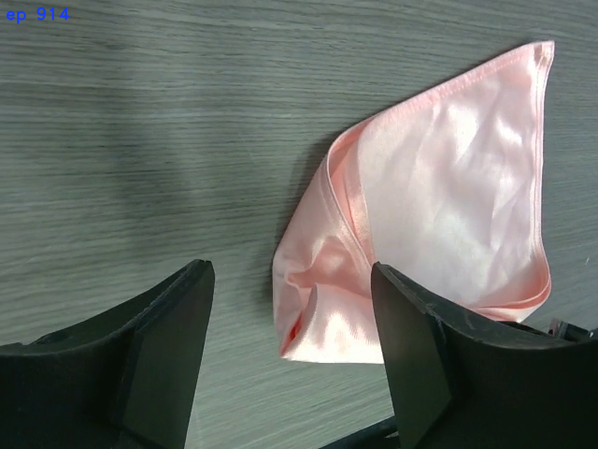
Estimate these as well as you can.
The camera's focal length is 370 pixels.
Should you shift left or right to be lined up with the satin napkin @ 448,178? Right
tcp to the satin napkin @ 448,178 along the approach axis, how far 9.1 cm
